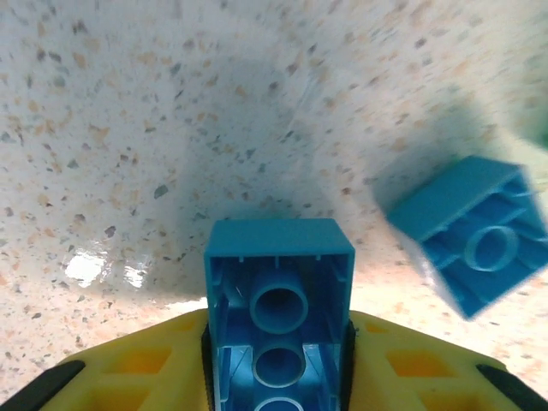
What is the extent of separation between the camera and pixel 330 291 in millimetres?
85

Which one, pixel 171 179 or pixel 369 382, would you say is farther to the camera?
pixel 171 179

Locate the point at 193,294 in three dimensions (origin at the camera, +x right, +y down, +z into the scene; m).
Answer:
(-0.025, 0.028, 0.104)

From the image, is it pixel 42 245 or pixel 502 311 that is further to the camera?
pixel 502 311

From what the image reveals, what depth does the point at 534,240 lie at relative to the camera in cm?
8.9

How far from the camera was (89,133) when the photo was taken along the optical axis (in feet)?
0.286

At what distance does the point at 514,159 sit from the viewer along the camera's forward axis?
10.5 cm

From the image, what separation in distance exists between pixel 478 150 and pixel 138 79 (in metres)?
0.101

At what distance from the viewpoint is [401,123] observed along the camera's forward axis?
9.7cm

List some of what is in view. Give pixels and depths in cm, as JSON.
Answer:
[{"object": "blue lego", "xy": [278, 295], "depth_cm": 8.6}]

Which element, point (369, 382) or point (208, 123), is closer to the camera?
point (369, 382)

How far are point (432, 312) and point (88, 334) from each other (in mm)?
116

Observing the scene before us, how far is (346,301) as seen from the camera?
76mm

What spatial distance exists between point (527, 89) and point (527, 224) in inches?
1.63

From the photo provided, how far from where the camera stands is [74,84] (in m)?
0.083

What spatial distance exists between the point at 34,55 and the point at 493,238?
0.415 ft

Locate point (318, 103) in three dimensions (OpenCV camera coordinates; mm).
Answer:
(12, -28, 92)

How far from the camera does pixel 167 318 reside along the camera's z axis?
0.345 ft
